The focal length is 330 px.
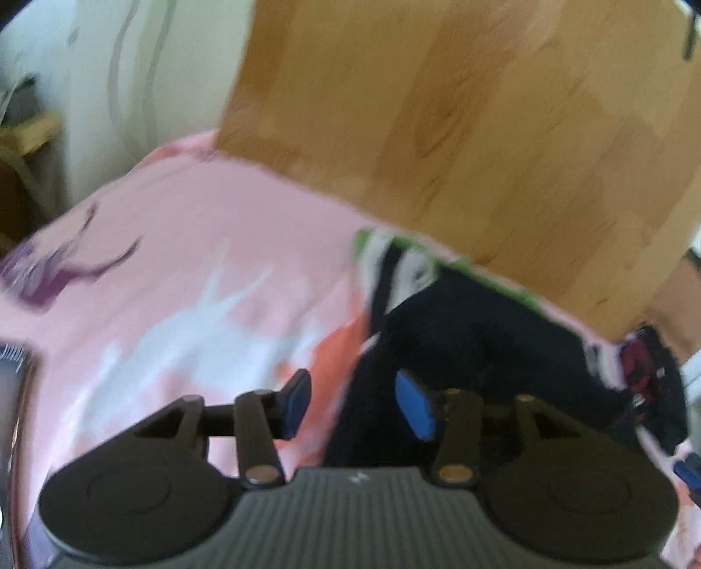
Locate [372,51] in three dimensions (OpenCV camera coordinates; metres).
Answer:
(0.020, -0.288, 0.306)

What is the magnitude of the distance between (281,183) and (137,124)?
0.903 ft

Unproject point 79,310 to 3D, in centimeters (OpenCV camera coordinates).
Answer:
(-19.8, 1.1, 17.3)

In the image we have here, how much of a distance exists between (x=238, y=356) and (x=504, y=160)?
36.8cm

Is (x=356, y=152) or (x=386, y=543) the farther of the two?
(x=356, y=152)

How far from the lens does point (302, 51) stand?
31.7cm

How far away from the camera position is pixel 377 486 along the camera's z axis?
54mm

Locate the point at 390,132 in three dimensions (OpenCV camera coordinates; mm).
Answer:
(43, -202, 368)

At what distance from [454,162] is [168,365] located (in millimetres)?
375

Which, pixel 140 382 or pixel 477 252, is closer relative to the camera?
pixel 140 382

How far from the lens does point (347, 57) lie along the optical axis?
315 millimetres

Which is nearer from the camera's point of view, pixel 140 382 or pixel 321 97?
pixel 140 382

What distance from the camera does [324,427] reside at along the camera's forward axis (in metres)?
0.192

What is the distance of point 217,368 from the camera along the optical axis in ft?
0.635

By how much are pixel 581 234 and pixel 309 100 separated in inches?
16.19

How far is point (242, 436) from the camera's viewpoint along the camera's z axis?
0.071 meters

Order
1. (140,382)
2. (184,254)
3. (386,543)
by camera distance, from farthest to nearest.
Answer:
(184,254) → (140,382) → (386,543)

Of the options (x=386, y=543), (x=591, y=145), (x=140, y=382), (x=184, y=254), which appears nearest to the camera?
(x=386, y=543)

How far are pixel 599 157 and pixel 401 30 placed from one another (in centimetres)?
29.3

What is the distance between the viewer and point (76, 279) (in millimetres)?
186

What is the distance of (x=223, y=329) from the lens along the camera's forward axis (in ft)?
0.707

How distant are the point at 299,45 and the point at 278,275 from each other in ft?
0.968

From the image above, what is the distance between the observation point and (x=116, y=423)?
140 mm
